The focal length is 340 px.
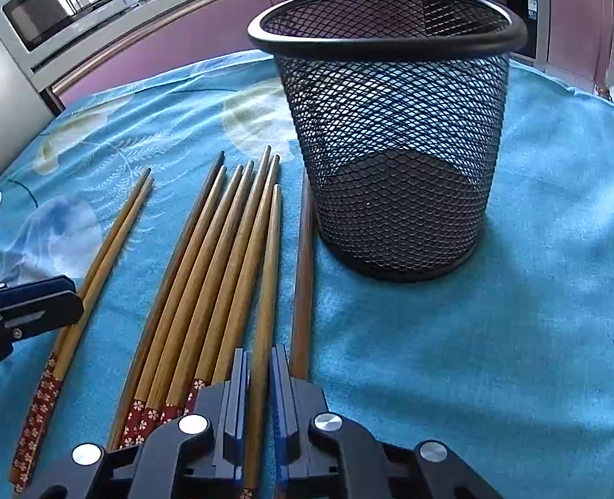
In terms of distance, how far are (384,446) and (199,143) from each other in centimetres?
23.2

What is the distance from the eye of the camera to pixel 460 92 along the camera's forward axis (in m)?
0.08

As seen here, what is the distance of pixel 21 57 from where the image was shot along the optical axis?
51.7cm

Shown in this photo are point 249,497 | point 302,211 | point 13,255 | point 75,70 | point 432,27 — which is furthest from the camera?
point 75,70

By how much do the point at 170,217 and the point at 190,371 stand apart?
0.341 feet

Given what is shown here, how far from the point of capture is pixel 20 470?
0.10m

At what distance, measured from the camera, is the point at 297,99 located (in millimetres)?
102

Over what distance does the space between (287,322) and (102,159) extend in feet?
0.82

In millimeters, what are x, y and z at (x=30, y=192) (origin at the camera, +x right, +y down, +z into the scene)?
(-294, -70, 276)

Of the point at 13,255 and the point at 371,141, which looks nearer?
the point at 371,141

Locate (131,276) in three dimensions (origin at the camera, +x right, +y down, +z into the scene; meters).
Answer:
(-0.097, 0.014, 0.171)

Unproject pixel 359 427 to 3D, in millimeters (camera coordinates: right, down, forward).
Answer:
(14, 44, 77)

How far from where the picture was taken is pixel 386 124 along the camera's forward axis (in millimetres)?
89

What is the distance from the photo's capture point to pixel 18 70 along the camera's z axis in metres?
0.36

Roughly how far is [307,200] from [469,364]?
11.1cm

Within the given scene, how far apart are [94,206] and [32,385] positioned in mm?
143

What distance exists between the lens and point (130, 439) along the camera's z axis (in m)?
0.11

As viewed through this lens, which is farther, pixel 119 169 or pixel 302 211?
pixel 119 169

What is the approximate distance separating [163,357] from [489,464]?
13.6cm

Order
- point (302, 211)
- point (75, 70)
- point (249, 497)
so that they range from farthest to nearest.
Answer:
point (75, 70) > point (302, 211) > point (249, 497)

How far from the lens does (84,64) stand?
1.741 feet

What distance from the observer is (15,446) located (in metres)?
0.11

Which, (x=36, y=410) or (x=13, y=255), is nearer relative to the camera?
(x=36, y=410)
